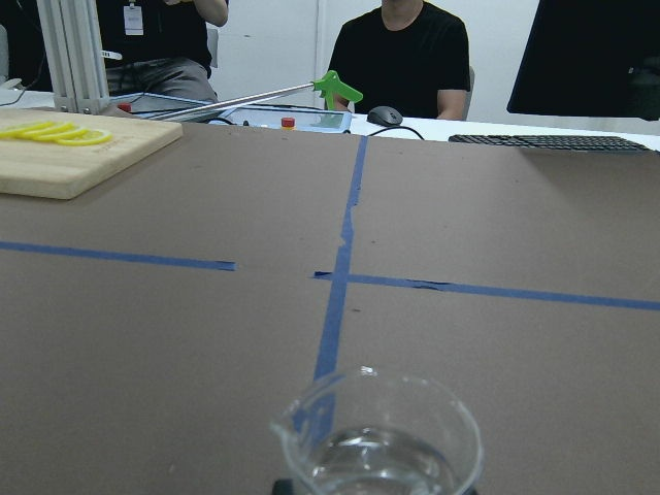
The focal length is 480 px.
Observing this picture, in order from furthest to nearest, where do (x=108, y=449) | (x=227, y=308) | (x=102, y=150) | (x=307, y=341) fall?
(x=102, y=150) → (x=227, y=308) → (x=307, y=341) → (x=108, y=449)

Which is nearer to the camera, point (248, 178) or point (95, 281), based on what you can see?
point (95, 281)

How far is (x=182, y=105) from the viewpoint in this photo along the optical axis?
3.714 feet

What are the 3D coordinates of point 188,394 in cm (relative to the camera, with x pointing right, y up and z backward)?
(-6.5, -6.8, -21.7)

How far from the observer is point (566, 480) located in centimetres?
18.7

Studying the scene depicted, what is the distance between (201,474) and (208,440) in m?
0.016

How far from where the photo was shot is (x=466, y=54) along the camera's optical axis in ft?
5.146

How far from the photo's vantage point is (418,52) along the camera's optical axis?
156.6cm

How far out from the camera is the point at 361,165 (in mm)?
546

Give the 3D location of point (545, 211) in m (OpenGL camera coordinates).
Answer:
(0.201, 0.032, -0.448)

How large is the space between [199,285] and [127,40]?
1530 mm

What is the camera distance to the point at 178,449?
190 mm

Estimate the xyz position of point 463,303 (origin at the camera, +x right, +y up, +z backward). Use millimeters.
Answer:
(83, -36, -298)

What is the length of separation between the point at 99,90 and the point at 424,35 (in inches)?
46.85

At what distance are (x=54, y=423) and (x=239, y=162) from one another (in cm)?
37.4

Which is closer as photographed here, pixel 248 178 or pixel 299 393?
pixel 299 393

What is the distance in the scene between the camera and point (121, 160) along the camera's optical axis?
47.4 centimetres

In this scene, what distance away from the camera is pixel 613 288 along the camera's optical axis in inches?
12.84

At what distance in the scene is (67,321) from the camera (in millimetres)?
260

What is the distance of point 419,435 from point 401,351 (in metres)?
0.062

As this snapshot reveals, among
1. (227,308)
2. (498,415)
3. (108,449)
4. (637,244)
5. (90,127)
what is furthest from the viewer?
(90,127)

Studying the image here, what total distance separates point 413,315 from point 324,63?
7.762ft
